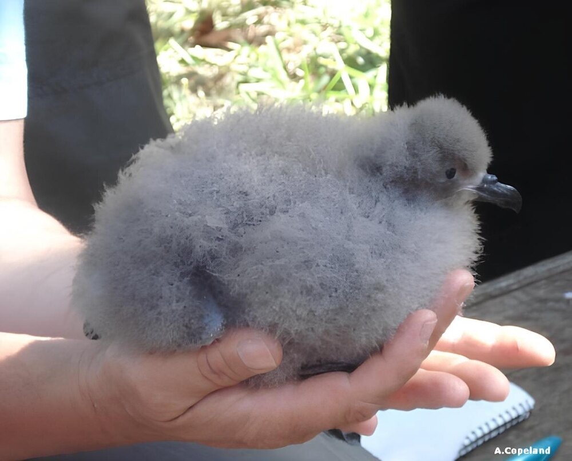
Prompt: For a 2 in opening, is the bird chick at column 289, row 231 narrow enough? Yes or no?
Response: no

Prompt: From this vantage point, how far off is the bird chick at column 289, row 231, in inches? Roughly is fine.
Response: Somewhere near 16 in.

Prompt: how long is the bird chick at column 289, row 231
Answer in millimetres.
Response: That's around 200 mm.

